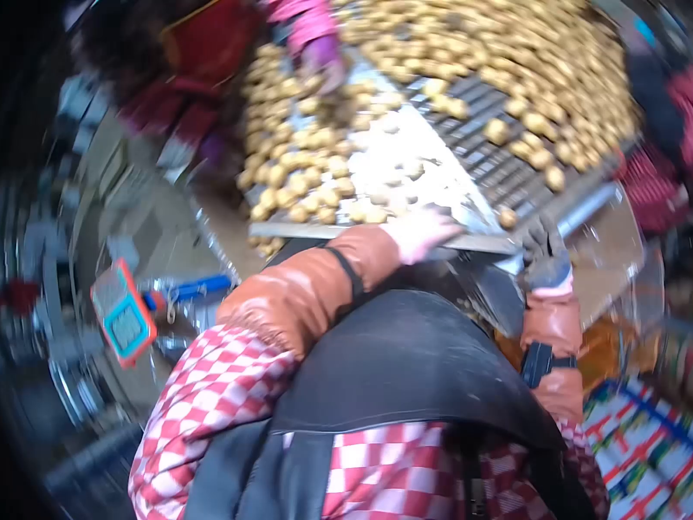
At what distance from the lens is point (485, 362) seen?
8.37 inches

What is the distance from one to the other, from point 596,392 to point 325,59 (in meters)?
2.10

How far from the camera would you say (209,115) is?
0.56 metres

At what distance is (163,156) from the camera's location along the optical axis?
1320 millimetres

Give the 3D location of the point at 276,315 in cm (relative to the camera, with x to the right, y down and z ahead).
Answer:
(-7.4, 5.7, 26.7)

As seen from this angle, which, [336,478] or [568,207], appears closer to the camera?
[336,478]

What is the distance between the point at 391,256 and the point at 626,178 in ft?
2.69

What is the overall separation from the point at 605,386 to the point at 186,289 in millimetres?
2324

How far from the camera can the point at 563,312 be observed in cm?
30.0

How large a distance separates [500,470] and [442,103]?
24.39 inches

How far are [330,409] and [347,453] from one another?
34 mm

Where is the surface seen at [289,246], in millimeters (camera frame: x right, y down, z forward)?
(-151, -36, 695)

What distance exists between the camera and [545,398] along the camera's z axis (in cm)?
26.1

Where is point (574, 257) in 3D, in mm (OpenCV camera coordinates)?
(712, -9, 610)

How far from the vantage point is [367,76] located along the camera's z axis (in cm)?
53.2

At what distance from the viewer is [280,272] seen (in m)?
0.33

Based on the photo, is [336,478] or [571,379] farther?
[571,379]

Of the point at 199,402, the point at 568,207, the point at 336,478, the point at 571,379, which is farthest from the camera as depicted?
the point at 568,207

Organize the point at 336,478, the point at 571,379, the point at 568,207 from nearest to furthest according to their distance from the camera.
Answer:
the point at 336,478 → the point at 571,379 → the point at 568,207

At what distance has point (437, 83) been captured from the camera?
0.48 metres

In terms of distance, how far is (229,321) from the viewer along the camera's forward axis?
0.841 feet

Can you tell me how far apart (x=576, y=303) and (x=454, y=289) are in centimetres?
99.0
